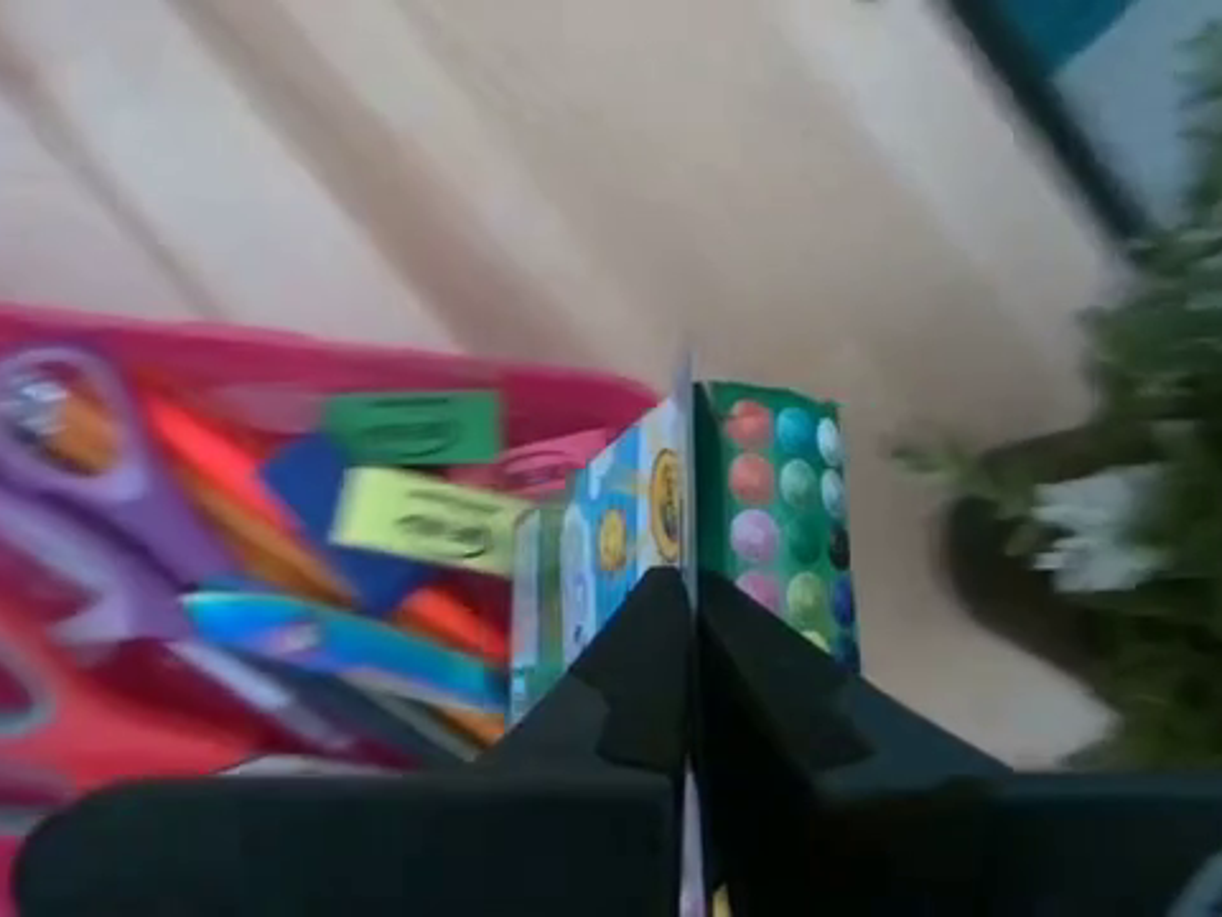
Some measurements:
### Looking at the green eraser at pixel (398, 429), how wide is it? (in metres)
0.019 m

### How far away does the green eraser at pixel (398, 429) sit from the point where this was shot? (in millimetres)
216 mm

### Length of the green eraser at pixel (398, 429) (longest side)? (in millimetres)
45 mm

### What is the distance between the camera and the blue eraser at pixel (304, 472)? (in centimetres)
20.8 cm

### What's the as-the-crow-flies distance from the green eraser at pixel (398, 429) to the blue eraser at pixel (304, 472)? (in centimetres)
2.6 cm

